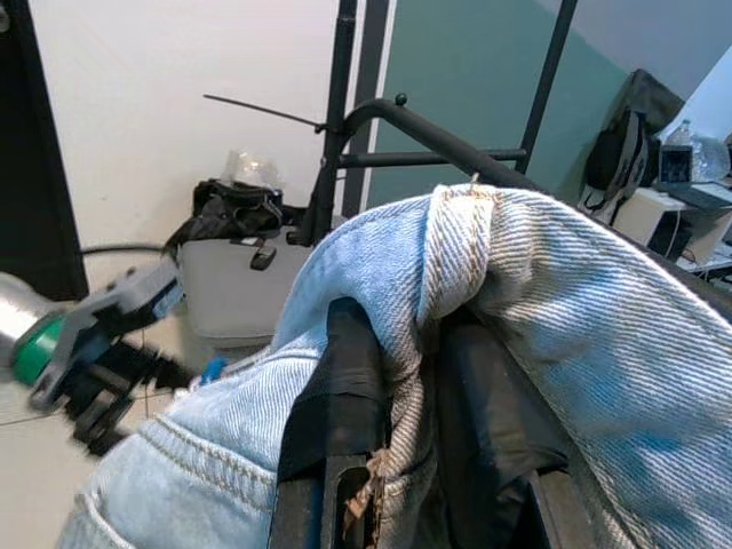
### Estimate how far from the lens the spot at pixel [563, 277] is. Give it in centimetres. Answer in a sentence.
The distance between the lens and the spot at pixel [563, 277] is 8 centimetres.

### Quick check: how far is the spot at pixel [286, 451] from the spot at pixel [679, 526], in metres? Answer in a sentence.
The actual distance between the spot at pixel [286, 451] and the spot at pixel [679, 526] is close to 0.06 metres.

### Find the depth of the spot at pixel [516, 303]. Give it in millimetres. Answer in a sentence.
The range from the camera to the spot at pixel [516, 303] is 82 millimetres.

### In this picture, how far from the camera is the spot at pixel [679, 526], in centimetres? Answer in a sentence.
The camera sees the spot at pixel [679, 526] at a depth of 7 centimetres.

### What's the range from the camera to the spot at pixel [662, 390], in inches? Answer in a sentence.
Looking through the camera, the spot at pixel [662, 390] is about 3 inches away.

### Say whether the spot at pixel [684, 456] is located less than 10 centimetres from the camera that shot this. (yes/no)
yes

